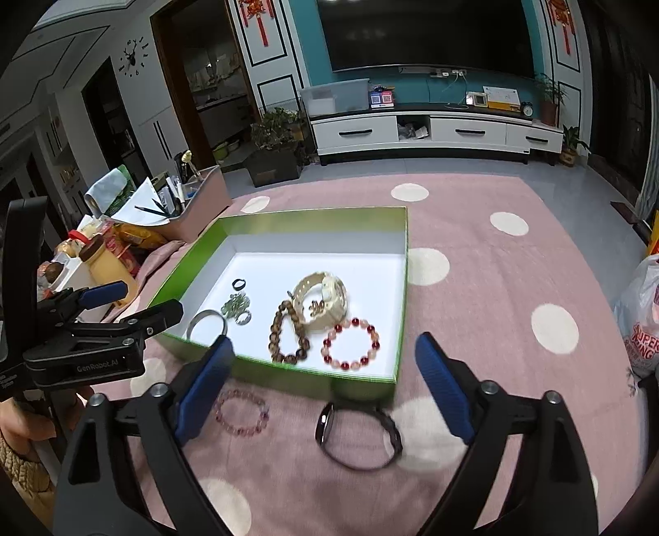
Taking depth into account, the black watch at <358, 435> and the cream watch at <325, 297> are 13.5 centimeters apart.
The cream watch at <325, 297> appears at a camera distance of 25.0 centimeters.
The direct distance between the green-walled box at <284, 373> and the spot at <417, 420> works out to 11.9 centimeters.
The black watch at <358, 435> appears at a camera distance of 17.8 centimeters.
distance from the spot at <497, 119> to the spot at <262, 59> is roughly 184.7 centimeters
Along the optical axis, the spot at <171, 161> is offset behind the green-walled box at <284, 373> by 213.8 centimeters.
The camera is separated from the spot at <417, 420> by 17.5 centimeters.
